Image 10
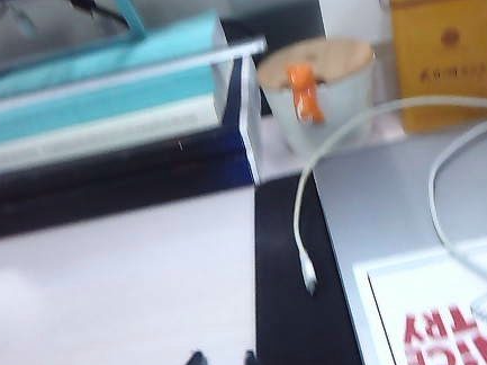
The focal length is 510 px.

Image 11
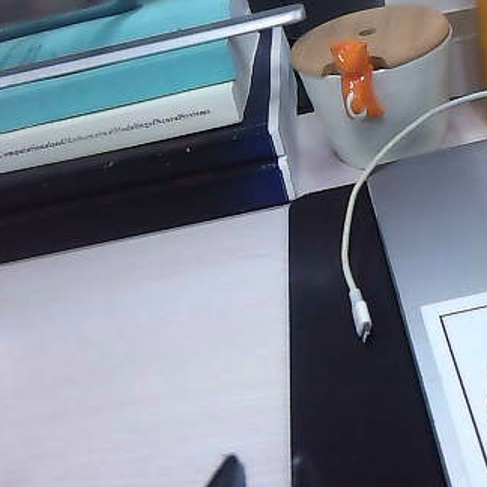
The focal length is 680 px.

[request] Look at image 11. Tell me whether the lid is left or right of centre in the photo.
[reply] Right
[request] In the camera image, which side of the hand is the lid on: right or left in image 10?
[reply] Right
